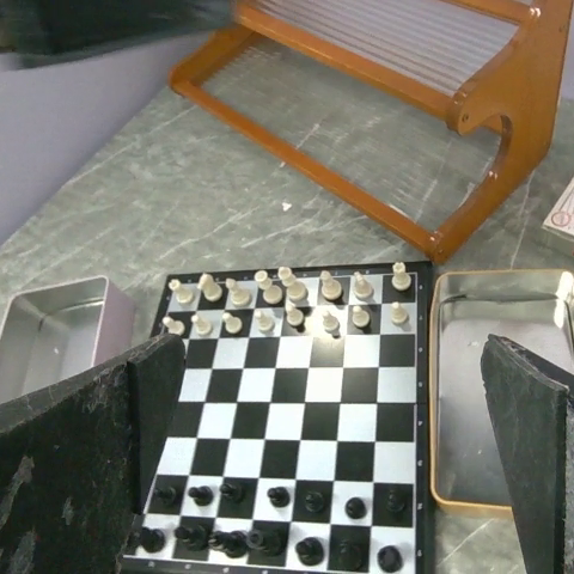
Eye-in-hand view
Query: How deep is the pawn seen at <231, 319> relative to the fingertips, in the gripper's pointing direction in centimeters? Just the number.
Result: 21.2
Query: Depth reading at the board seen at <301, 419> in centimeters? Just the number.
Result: 44.3
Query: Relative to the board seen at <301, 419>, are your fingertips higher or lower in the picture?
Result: higher
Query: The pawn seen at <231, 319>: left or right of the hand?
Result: left
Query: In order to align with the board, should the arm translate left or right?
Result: left
